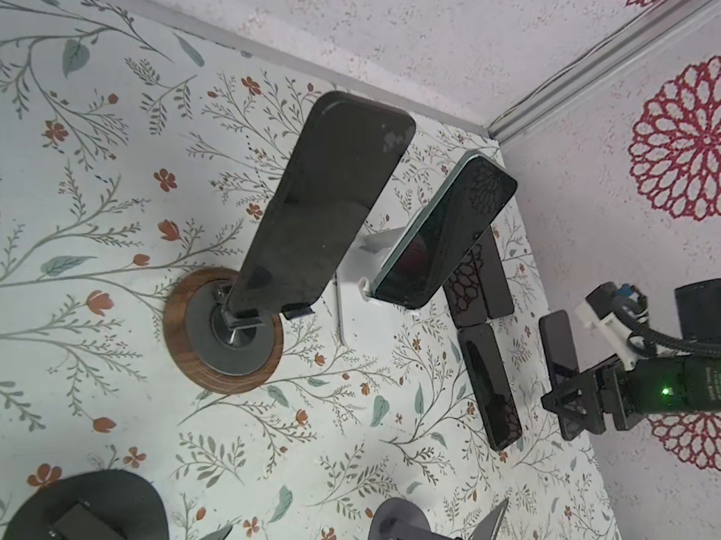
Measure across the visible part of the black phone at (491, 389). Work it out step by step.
True size: about 14.7 cm
Edge pixels: (472, 327), (509, 445)
Size in pixels = sqrt((509 - 472)^2 + (445 - 327)^2) = 124 px
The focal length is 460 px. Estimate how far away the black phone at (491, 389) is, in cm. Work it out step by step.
Distance = focal length * true size / size in pixels = 460 * 14.7 / 124 = 54.5 cm
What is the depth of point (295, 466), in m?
0.374
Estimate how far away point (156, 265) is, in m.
0.338
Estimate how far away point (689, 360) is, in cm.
46.6
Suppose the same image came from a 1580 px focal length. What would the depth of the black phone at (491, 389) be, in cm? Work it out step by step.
Distance = focal length * true size / size in pixels = 1580 * 14.7 / 124 = 187.3 cm
